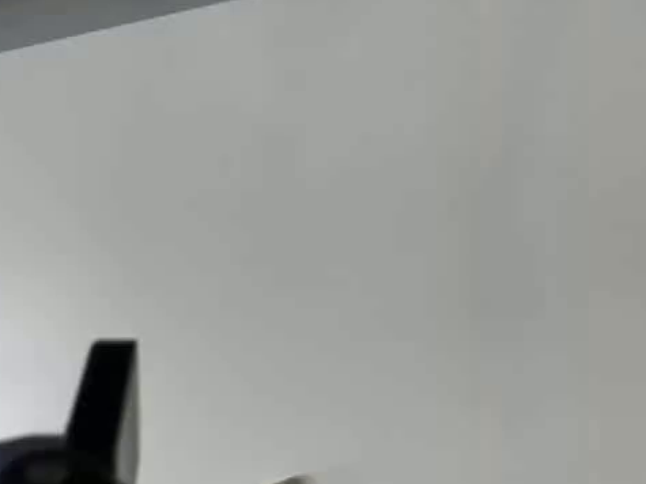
(1) How far is pixel <378, 42> from where the picture was taken? Give it in millimeters. Tell me briefly.
Solution: 616 mm or so.
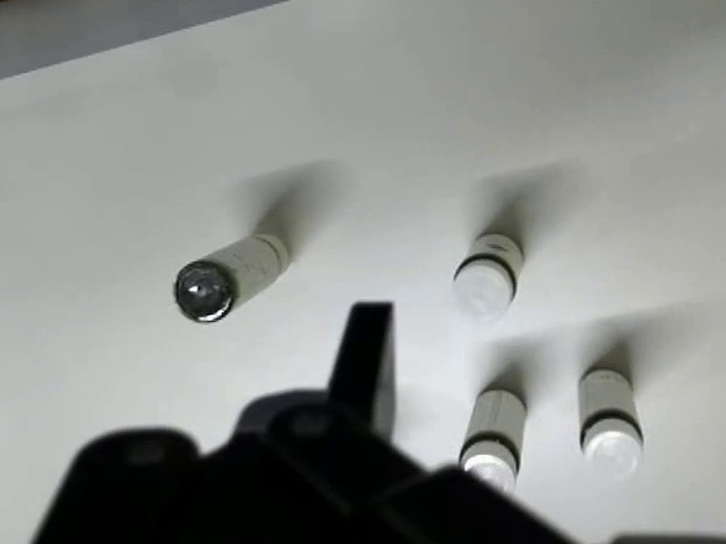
(2) How far is pixel <248, 327> from where the picture was taken? Give it in millimeters. Tell me briefly.
Solution: 430 mm or so.
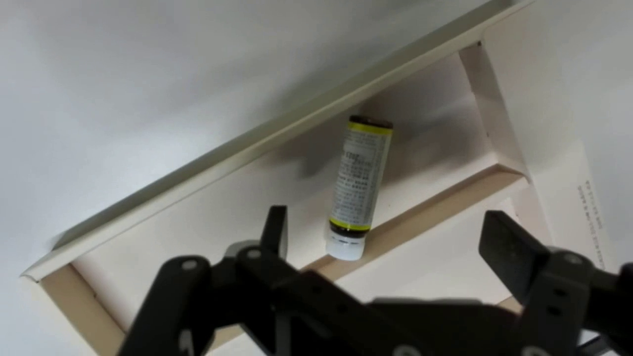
(3) How far is pixel <260, 90> from where the picture was taken? Give it in millimeters. Tell me briefly.
Solution: 197 mm or so.
